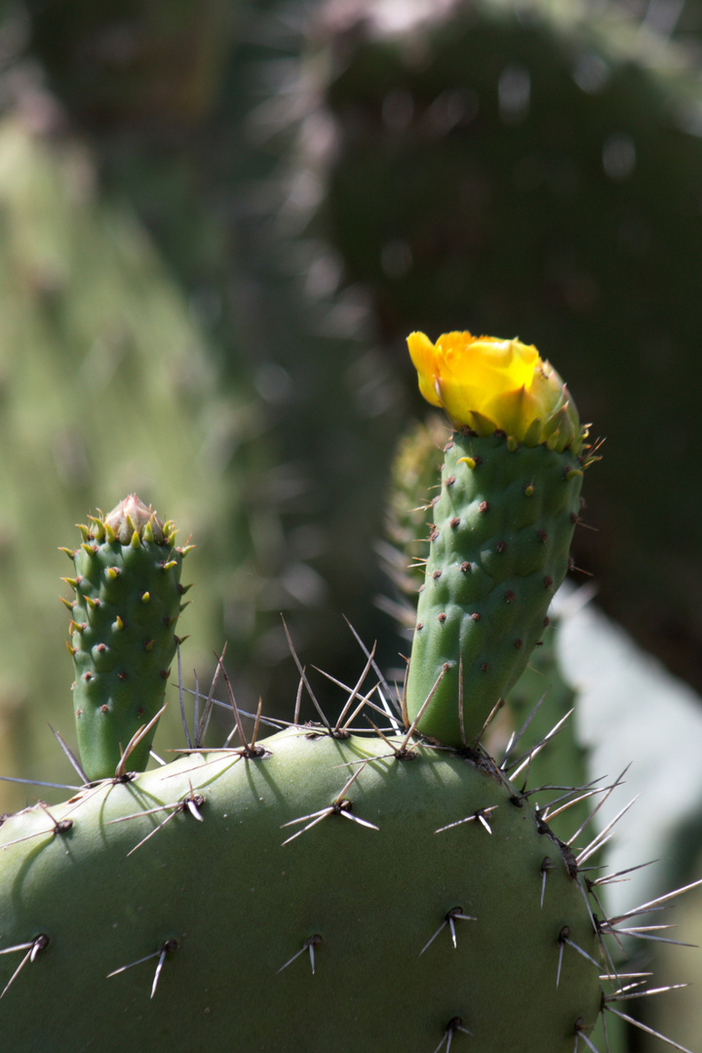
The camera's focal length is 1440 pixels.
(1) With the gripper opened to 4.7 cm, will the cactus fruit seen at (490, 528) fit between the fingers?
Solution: yes
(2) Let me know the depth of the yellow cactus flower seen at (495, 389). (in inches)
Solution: Somewhere near 11.6 in.
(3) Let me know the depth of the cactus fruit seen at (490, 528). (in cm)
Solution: The cactus fruit seen at (490, 528) sits about 29.9 cm away.
